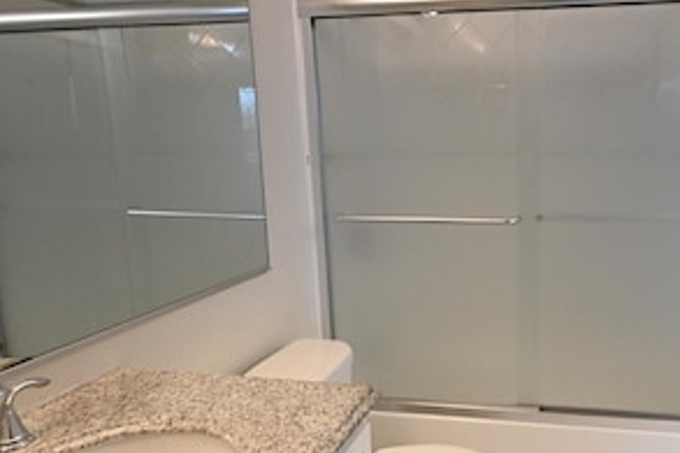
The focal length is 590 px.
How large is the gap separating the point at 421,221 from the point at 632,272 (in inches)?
30.8

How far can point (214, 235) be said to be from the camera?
1.69m

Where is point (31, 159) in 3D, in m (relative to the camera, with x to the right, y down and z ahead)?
(-0.51, -0.11, 1.22)

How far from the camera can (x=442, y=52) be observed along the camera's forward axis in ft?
6.66

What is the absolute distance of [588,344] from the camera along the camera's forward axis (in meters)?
1.95

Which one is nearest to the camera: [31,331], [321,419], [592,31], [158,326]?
[321,419]

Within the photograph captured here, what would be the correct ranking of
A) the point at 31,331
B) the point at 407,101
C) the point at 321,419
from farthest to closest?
the point at 407,101
the point at 31,331
the point at 321,419

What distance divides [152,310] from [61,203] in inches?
12.4

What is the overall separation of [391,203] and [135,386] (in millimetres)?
1160

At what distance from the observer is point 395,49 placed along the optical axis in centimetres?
209

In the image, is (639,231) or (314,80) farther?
(314,80)

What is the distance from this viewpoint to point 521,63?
6.28ft

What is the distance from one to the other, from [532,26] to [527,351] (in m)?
1.14

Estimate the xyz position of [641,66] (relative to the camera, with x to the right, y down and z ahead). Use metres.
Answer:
(0.98, -0.53, 1.75)

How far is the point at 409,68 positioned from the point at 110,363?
1321 mm

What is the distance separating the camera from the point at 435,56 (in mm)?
2044

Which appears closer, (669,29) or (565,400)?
(669,29)

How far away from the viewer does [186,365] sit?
1.57 meters

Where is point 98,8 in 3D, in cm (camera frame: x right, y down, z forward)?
(-46, -44, 138)

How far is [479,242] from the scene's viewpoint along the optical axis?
2.08m

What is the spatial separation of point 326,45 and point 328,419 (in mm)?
1475

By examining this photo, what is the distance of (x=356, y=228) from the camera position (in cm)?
223

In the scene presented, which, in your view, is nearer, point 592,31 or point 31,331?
point 31,331
